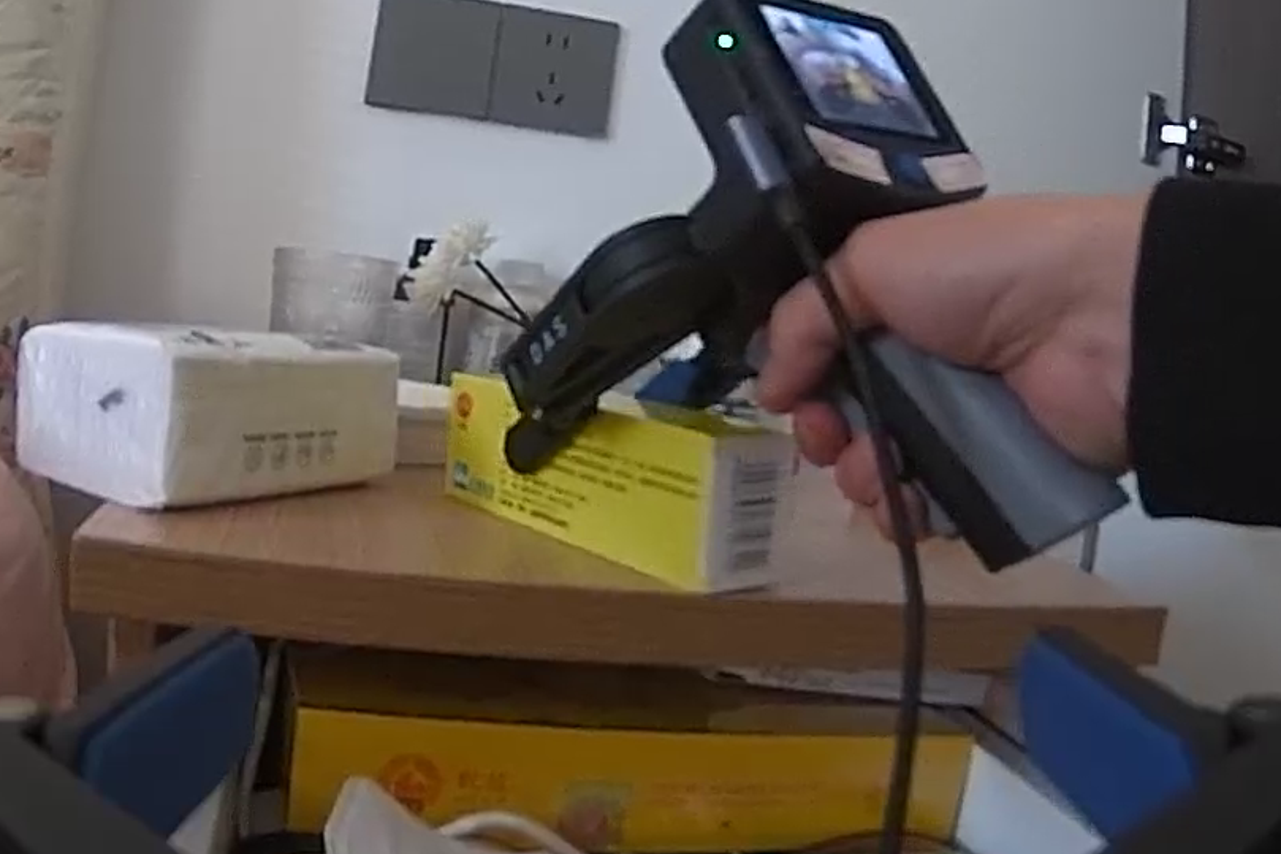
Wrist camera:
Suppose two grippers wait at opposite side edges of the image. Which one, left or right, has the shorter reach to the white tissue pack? Left
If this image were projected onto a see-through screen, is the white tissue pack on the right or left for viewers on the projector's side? Left
